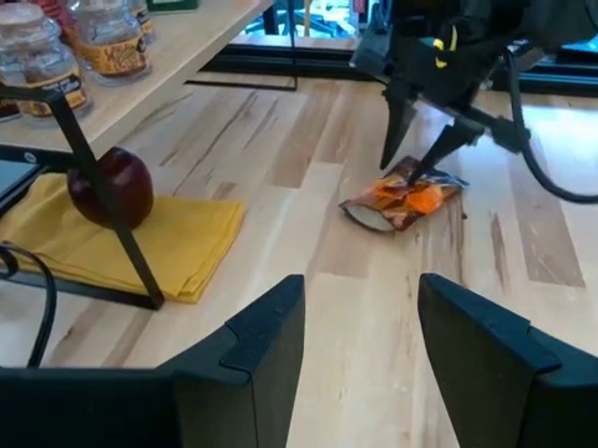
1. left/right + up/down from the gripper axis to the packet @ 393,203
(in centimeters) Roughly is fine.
6 to the right, 5 down
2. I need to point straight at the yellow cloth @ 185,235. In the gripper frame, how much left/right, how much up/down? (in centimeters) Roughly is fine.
13 to the left, 8 down
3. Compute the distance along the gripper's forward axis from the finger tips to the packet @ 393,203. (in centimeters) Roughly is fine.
27
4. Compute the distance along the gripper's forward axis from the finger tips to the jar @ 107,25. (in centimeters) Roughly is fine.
19
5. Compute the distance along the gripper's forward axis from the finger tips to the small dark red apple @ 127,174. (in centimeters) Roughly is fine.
25
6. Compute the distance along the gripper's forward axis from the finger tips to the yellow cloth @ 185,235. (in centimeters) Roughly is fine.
25
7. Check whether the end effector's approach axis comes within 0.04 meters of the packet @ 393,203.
no
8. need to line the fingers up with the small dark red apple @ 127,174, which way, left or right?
left
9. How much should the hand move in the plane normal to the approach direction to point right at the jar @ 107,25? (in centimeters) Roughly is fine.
15 to the left, 9 up
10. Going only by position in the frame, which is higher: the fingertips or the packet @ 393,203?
the packet @ 393,203
